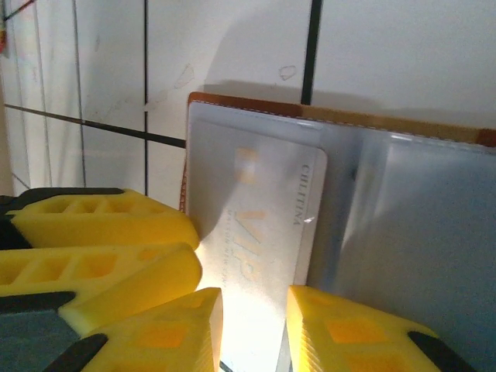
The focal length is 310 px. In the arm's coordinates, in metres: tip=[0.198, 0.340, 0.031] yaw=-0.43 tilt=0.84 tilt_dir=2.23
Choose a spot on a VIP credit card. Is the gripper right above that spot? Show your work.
VIP credit card: at (256, 184)
Going straight down, the gripper lands at: (271, 294)
Error right in the picture ≈ -0.003 m
Error up in the picture ≈ 0.036 m
Picture right, in the arm's axes = (cos(yaw), sin(yaw)) = (cos(-0.43), sin(-0.43)) = (0.909, -0.417)
Picture up, in the arm's axes = (-sin(yaw), cos(yaw)) = (0.417, 0.909)
Move = error right × picture right + error up × picture up = -0.003 × (0.909, -0.417) + 0.036 × (0.417, 0.909) = (0.012, 0.034) m
Target = tip + move = (0.198, 0.340) + (0.012, 0.034) = (0.210, 0.374) m
Length of the move = √(0.012² + 0.034²) = 0.036 m
Lined up (within 0.02 m)? 0.036 ≥ 0.02, so no
